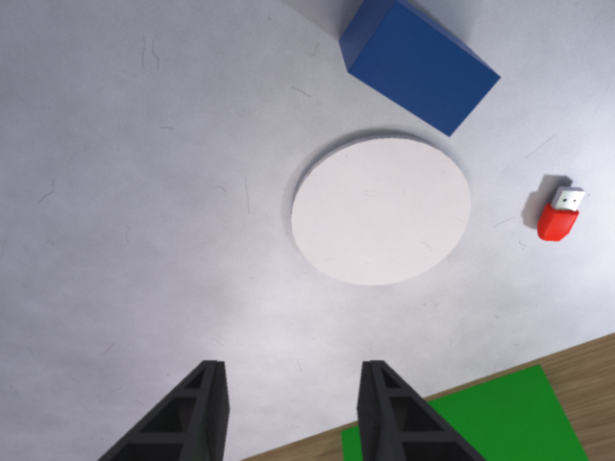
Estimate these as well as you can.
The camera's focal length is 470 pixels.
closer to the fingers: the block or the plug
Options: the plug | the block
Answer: the block
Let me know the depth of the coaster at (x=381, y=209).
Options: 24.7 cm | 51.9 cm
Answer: 24.7 cm
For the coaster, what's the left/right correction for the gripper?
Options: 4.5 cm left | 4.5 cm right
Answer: 4.5 cm right
